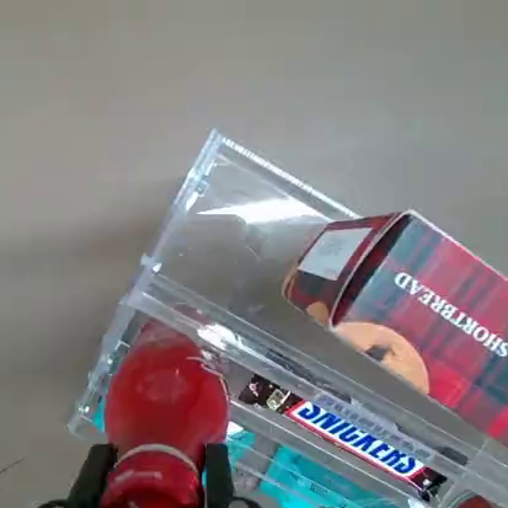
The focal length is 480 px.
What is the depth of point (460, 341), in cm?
13.5
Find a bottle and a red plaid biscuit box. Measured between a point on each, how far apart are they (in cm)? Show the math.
Bottle: at (166, 405), depth: about 16.1 cm
Red plaid biscuit box: at (401, 292), depth: about 13.4 cm
Offset in the image plane: about 7.8 cm
Depth offset = 16.1 - 13.4 = 2.7 cm
Total distance = sqrt(offset in the image plane^2 + depth offset^2) = sqrt(7.8^2 + 2.7^2) = 8.3 cm
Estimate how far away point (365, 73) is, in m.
0.34
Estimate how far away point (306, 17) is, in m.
0.34
